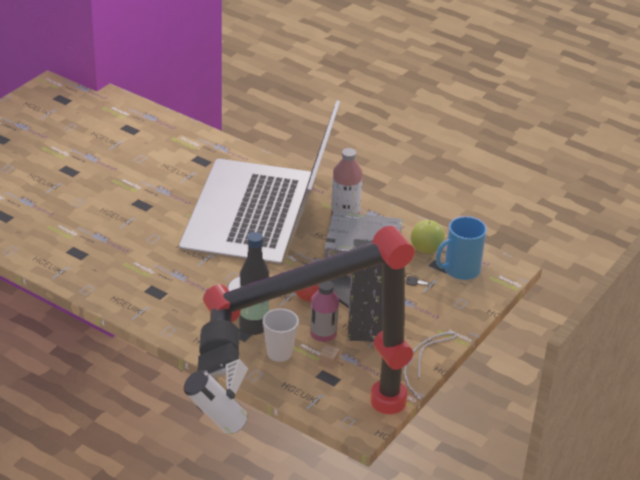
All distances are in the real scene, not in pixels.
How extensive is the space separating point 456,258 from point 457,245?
35mm

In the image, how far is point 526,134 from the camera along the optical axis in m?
5.10

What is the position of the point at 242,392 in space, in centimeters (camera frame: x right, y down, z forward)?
(-15.1, 29.7, 284.7)

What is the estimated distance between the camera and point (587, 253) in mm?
4585

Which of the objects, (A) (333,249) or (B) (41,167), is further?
(B) (41,167)

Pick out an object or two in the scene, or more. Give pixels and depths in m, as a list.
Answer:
- bottle [347,184]: 3.222 m

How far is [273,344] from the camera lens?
288.3cm

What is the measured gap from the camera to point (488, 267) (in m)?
3.18

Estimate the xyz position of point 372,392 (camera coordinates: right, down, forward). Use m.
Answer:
(0.101, 0.293, 2.810)

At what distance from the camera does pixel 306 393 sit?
2.85m

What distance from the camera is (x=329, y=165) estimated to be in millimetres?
4905

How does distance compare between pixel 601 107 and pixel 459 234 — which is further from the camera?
pixel 601 107

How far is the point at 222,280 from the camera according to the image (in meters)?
3.11

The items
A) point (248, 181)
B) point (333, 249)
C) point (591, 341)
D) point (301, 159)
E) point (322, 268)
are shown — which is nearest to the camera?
point (591, 341)

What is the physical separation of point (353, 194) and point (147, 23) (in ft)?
2.78

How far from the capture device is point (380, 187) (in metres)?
4.82

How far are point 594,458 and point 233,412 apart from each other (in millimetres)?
729
